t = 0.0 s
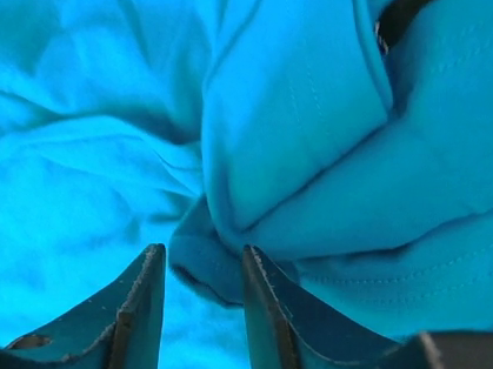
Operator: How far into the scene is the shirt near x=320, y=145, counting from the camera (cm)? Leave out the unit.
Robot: 13.7
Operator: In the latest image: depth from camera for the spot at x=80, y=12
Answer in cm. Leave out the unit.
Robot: 19.1
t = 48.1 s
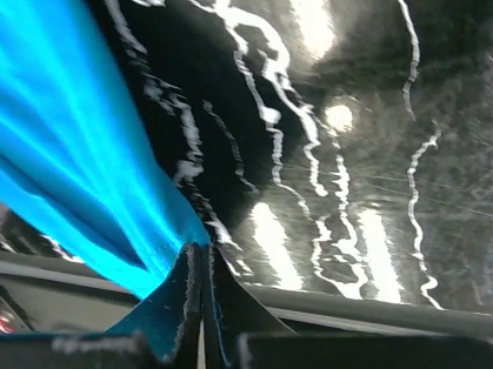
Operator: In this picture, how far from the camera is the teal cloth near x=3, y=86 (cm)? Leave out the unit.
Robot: 23.0
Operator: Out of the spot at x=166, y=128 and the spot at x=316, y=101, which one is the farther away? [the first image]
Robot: spot at x=166, y=128
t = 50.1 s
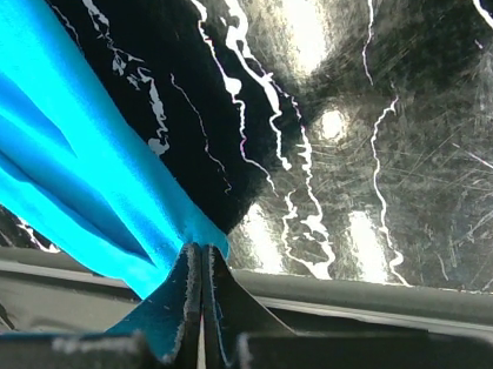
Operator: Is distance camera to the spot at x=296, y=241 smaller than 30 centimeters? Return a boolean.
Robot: True
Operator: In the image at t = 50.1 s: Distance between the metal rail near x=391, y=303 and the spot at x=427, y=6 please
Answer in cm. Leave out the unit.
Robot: 13.1
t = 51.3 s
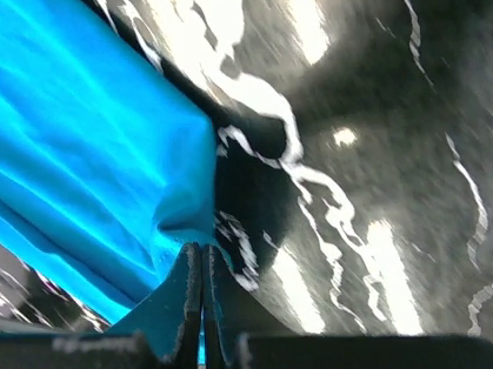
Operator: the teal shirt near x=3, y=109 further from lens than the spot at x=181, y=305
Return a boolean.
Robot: True
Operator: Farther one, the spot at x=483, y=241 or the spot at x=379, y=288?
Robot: spot at x=379, y=288
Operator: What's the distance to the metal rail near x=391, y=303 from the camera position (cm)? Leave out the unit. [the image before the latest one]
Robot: 21.2
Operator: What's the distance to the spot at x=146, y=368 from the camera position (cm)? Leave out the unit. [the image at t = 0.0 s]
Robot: 9.9
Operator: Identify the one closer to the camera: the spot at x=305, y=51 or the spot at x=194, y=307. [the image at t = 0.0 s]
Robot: spot at x=305, y=51
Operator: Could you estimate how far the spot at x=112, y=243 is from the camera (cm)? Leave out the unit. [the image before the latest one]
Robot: 26.6
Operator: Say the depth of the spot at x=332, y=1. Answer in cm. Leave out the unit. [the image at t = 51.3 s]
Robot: 12.7
